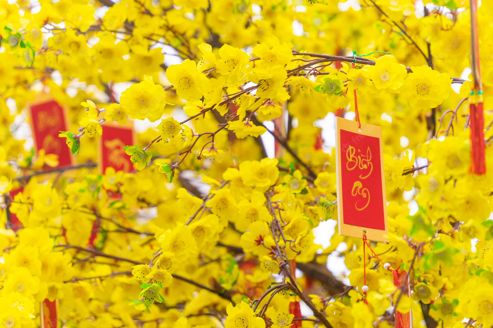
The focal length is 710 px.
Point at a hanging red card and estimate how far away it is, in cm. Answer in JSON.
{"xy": [360, 181], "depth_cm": 65.1}
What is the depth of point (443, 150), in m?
0.55
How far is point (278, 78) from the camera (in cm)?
61.8
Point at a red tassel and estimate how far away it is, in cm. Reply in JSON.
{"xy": [476, 138], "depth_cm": 54.1}
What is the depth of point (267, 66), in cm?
62.8
